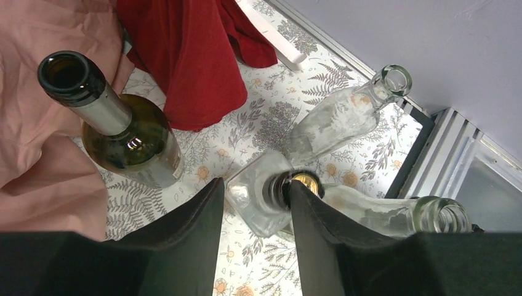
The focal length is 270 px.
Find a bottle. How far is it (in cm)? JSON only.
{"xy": [127, 135], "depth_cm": 21.3}
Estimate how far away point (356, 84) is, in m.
0.520
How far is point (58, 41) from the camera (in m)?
0.321
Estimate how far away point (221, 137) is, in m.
0.445
